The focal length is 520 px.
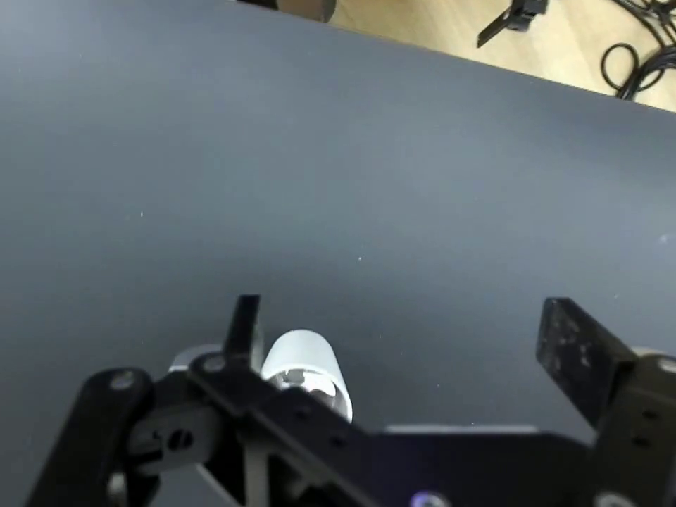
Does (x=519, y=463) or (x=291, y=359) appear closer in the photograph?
(x=519, y=463)

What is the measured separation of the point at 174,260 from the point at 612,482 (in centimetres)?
48.8

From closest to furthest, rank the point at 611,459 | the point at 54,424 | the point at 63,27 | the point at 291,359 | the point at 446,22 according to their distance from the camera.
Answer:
1. the point at 611,459
2. the point at 291,359
3. the point at 63,27
4. the point at 54,424
5. the point at 446,22

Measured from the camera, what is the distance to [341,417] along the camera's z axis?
90 millimetres

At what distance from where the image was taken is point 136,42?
19.08 inches

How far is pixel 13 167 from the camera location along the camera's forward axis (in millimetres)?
495

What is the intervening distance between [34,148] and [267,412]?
1.678 ft

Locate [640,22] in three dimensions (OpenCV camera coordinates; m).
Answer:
(0.695, -0.534, 1.242)

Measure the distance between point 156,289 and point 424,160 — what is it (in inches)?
11.84

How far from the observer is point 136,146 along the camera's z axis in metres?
0.499

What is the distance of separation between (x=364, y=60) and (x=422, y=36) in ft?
2.630

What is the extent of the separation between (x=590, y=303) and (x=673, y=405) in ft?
1.617

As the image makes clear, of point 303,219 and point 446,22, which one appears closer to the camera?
point 303,219

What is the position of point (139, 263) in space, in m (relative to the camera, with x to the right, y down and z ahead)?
(-0.202, 0.010, 0.515)

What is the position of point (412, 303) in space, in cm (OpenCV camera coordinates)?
(7.6, 5.1, 53.8)

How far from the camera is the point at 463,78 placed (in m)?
0.509

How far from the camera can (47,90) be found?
486 millimetres

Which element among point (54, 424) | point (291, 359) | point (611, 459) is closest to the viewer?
point (611, 459)

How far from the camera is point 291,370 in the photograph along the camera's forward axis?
413 millimetres

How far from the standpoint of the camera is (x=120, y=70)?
488 mm

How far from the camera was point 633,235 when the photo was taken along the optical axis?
0.542 metres

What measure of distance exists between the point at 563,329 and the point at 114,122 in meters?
0.470

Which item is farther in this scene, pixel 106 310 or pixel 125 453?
pixel 106 310
